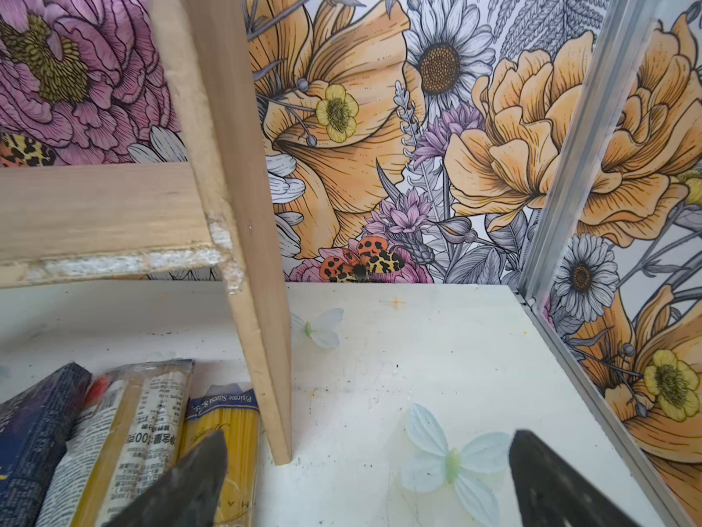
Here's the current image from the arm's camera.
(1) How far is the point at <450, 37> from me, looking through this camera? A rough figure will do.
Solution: about 0.38 meters
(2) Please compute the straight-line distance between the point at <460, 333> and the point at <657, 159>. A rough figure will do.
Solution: about 0.29 meters
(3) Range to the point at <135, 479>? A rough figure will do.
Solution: about 0.22 meters
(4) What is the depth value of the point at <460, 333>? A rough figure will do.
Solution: about 0.41 meters
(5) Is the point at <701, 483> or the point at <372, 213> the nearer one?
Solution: the point at <701, 483>
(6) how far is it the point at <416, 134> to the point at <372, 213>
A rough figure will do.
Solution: about 0.13 meters
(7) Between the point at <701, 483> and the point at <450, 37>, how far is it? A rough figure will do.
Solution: about 0.51 meters
